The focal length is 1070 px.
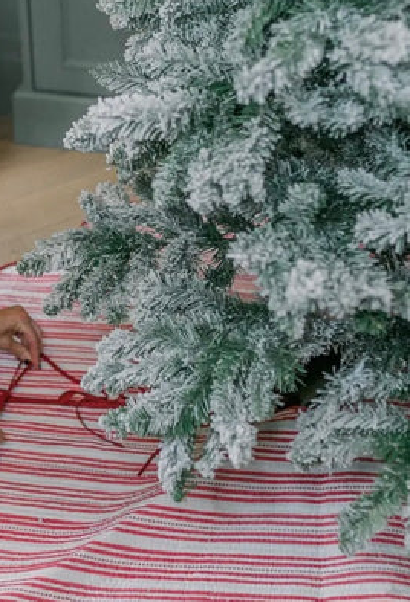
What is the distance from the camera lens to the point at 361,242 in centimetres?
110

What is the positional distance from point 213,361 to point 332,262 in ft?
0.76

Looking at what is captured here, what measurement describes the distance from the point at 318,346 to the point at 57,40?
122cm

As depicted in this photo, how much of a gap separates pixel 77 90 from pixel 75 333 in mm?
690

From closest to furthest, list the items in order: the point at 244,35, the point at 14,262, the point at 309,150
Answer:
the point at 244,35, the point at 309,150, the point at 14,262

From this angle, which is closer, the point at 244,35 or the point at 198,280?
the point at 244,35

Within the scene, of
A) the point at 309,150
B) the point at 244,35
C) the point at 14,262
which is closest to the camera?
the point at 244,35

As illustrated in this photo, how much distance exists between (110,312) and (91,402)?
338mm

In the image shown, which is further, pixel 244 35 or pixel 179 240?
pixel 179 240

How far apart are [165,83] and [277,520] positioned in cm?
64

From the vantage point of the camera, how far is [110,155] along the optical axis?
1192 mm

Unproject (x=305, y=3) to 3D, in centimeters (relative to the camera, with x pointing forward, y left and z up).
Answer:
(100, -10, 28)

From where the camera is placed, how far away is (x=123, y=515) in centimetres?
148

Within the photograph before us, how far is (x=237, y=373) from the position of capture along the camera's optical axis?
1.21 metres

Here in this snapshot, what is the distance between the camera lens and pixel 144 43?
1242mm

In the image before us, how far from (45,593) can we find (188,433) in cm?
33

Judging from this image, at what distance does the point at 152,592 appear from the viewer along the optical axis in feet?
4.54

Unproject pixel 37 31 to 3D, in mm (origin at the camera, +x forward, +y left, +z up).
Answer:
(2224, 356, 574)

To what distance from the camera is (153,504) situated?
147 centimetres

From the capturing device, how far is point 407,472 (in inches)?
45.3

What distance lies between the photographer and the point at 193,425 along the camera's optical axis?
3.99ft

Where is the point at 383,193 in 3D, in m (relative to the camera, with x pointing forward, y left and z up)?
(1.08, -0.18, 0.11)
